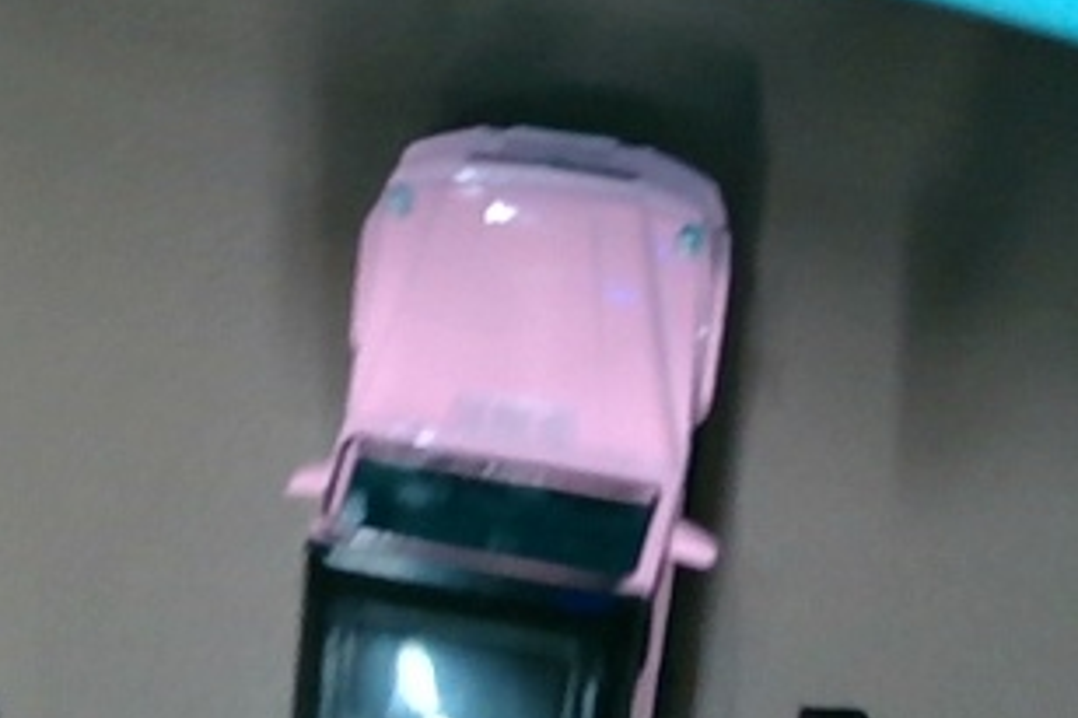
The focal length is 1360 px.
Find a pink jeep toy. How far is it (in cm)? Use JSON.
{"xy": [502, 534], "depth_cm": 17.2}
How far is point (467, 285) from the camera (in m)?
0.179
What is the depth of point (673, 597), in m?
0.213
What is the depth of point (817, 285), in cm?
20.4
